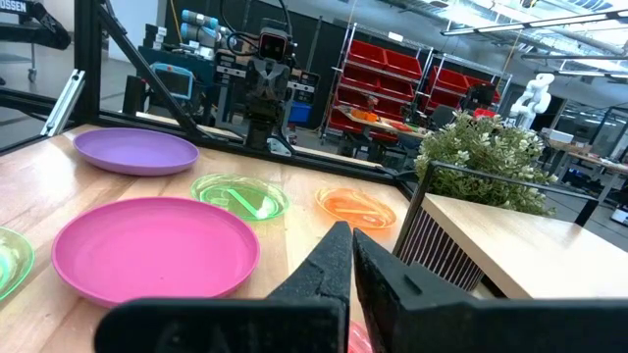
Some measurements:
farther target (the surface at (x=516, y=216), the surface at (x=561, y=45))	the surface at (x=561, y=45)
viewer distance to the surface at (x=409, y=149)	312 cm
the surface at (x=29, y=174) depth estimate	43 cm
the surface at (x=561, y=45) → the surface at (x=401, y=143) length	320 cm
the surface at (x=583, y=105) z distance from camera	436 cm
